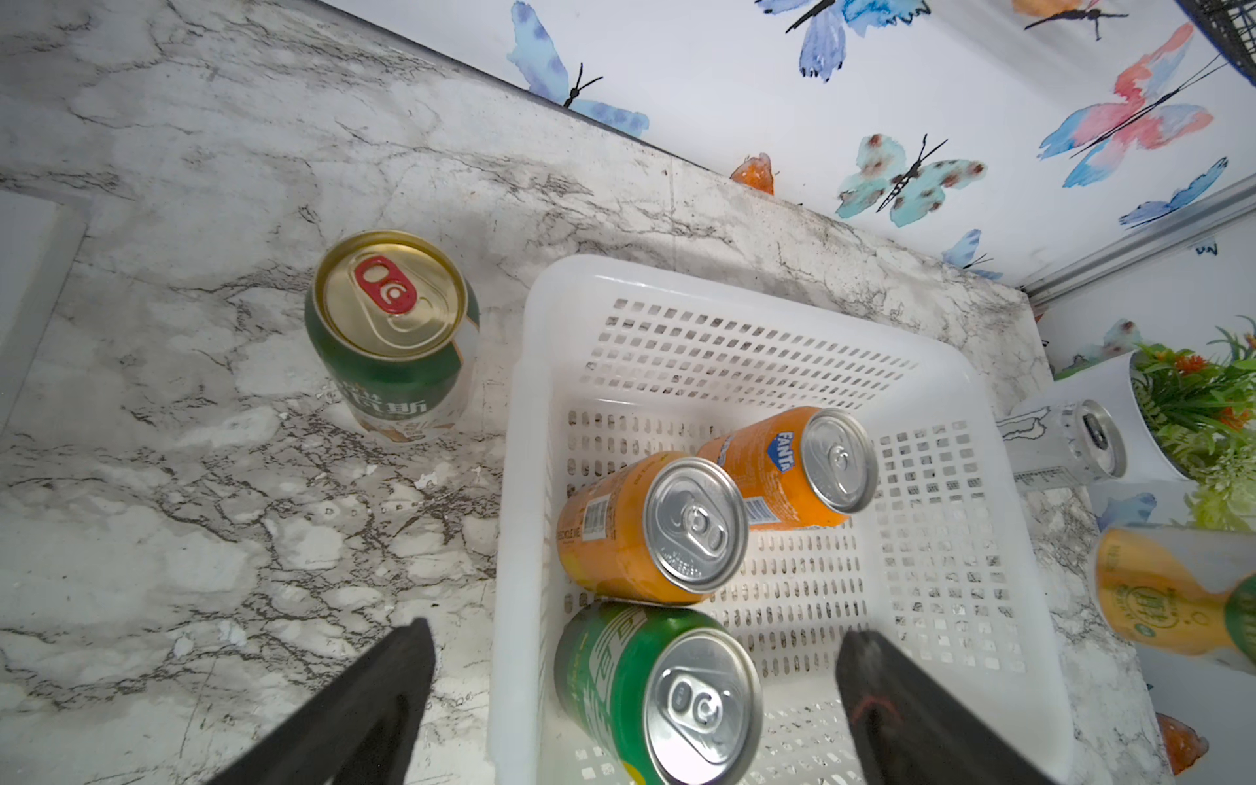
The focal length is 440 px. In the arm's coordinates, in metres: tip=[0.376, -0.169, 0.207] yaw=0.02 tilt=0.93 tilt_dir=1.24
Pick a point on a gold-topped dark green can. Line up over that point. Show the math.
Gold-topped dark green can: at (390, 301)
Spot straight below the gripper: (541, 623)
Error right in the image ≈ -0.070 m
Error up in the image ≈ 0.109 m
Image right, in the arm's axes = (cos(yaw), sin(yaw)) = (cos(0.02), sin(0.02)) = (1.000, 0.020)
Image up, in the arm's axes = (-sin(yaw), cos(yaw)) = (-0.020, 1.000)
Move = error right × image right + error up × image up = -0.070 × (1.000, 0.020) + 0.109 × (-0.020, 1.000) = (-0.072, 0.108) m
New position = tip + move = (0.376, -0.169) + (-0.072, 0.108) = (0.304, -0.061) m
Length of the move = √((-0.072)² + 0.108²) = 0.130 m
Already lined up (within 0.02 m)? 0.130 ≥ 0.02, so no
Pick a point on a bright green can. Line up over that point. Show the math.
Bright green can: at (656, 680)
Spot straight below the gripper: (541, 623)
Error right in the image ≈ 0.043 m
Error up in the image ≈ -0.019 m
Image right, in the arm's axes = (cos(yaw), sin(yaw)) = (cos(0.02), sin(0.02)) = (1.000, 0.020)
Image up, in the arm's axes = (-sin(yaw), cos(yaw)) = (-0.020, 1.000)
Move = error right × image right + error up × image up = 0.043 × (1.000, 0.020) + (-0.019) × (-0.020, 1.000) = (0.043, -0.018) m
New position = tip + move = (0.376, -0.169) + (0.043, -0.018) = (0.419, -0.187) m
Length of the move = √(0.043² + (-0.018)²) = 0.047 m
Already lined up (within 0.02 m)? 0.047 ≥ 0.02, so no
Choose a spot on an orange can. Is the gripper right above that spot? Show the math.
Orange can: at (651, 530)
Spot straight below the gripper: (541, 623)
Error right in the image ≈ 0.040 m
Error up in the image ≈ 0.032 m
Image right, in the arm's axes = (cos(yaw), sin(yaw)) = (cos(0.02), sin(0.02)) = (1.000, 0.020)
Image up, in the arm's axes = (-sin(yaw), cos(yaw)) = (-0.020, 1.000)
Move = error right × image right + error up × image up = 0.040 × (1.000, 0.020) + 0.032 × (-0.020, 1.000) = (0.039, 0.033) m
New position = tip + move = (0.376, -0.169) + (0.039, 0.033) = (0.415, -0.136) m
Length of the move = √(0.039² + 0.033²) = 0.051 m
Lined up (within 0.02 m)? 0.051 ≥ 0.02, so no
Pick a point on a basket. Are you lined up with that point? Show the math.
Basket: at (660, 358)
Spot straight below the gripper: (541, 623)
Error right in the image ≈ 0.080 m
Error up in the image ≈ 0.142 m
Image right, in the arm's axes = (cos(yaw), sin(yaw)) = (cos(0.02), sin(0.02)) = (1.000, 0.020)
Image up, in the arm's axes = (-sin(yaw), cos(yaw)) = (-0.020, 1.000)
Move = error right × image right + error up × image up = 0.080 × (1.000, 0.020) + 0.142 × (-0.020, 1.000) = (0.077, 0.144) m
New position = tip + move = (0.376, -0.169) + (0.077, 0.144) = (0.453, -0.025) m
Length of the move = √(0.077² + 0.144²) = 0.163 m
Lined up (within 0.02 m)? 0.163 ≥ 0.02, so no
